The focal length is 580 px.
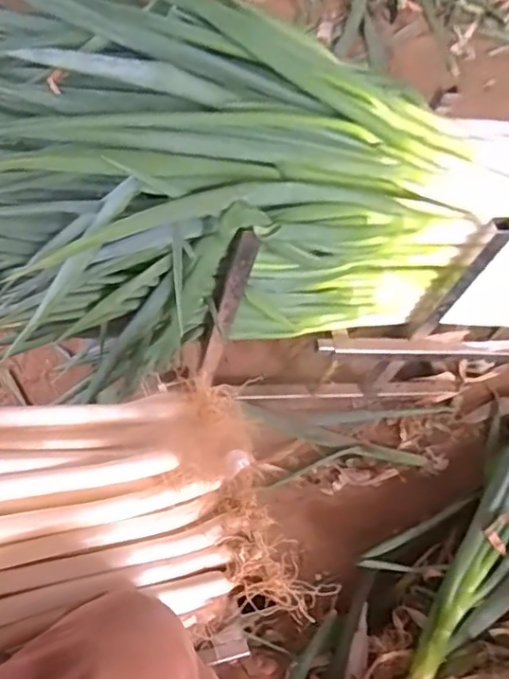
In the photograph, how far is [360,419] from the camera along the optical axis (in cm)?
105.1

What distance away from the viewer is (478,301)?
98.3 centimetres

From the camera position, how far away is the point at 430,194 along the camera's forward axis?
782 millimetres

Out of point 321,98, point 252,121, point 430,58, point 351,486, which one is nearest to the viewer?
point 252,121

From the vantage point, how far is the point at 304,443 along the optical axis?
0.993 m

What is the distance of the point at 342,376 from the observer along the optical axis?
1115 mm

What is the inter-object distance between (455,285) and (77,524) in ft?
1.930

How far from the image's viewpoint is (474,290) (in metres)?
0.971

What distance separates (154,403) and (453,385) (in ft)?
2.121

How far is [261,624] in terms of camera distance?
80.8 cm

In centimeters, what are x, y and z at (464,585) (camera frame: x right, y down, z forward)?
(27.3, 34.7, 82.5)

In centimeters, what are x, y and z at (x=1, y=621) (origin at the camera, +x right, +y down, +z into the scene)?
(-21.8, 24.7, 43.0)

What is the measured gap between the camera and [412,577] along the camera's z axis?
0.883 m

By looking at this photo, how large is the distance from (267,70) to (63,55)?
22.1 centimetres

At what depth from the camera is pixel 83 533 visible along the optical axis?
50.2 centimetres

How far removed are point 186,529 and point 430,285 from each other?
19.62 inches

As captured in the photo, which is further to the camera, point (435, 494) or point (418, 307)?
point (435, 494)

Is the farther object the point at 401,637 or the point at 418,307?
the point at 418,307

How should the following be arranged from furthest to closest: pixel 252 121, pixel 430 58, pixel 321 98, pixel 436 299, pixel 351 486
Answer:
pixel 430 58 > pixel 351 486 > pixel 436 299 > pixel 321 98 > pixel 252 121

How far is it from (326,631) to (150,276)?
56.0cm

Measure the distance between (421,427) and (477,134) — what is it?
44.2cm

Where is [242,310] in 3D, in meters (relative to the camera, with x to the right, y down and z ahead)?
(-0.028, -0.028, 0.819)

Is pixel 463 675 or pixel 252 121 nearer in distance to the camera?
pixel 252 121
